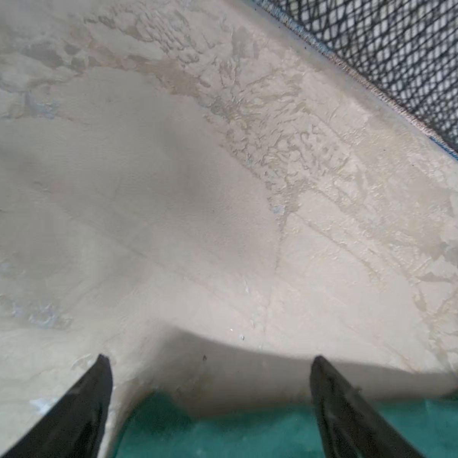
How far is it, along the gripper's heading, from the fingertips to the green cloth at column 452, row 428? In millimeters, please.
It's 35 millimeters.
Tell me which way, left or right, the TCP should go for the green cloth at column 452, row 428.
My answer: right.
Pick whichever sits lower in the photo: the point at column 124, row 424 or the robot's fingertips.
In the photo, the point at column 124, row 424 appears lower than the robot's fingertips.
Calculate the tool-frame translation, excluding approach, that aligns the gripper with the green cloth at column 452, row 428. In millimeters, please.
It's 168 millimeters right and 110 millimeters down in the gripper's frame.
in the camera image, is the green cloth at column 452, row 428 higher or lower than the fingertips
The green cloth at column 452, row 428 is lower in the camera image.
